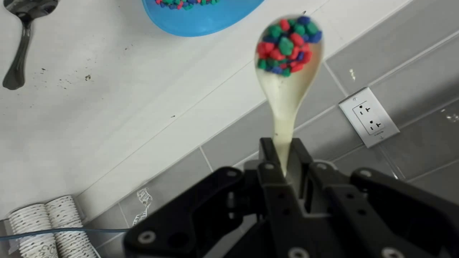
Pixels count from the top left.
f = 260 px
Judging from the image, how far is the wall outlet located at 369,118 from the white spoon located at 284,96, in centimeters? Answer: The distance from the wall outlet located at 369,118 to the white spoon located at 284,96 is 47.4 cm.
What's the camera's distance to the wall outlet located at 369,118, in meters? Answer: From where the picture was taken, the wall outlet located at 369,118 is about 0.548 m away.
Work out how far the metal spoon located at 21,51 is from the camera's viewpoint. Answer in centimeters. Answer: Along the camera's viewing axis, the metal spoon located at 21,51 is 30.5 cm out.
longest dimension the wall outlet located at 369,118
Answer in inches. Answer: The longest measurement of the wall outlet located at 369,118 is around 4.5 in.
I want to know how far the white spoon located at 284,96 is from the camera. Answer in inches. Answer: The white spoon located at 284,96 lies at roughly 5.9 in from the camera.
